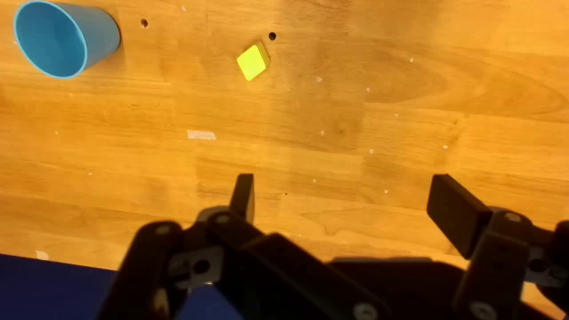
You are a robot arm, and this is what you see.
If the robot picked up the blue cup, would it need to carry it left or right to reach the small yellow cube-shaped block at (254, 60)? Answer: Right.
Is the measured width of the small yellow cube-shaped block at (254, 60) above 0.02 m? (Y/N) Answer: Y.
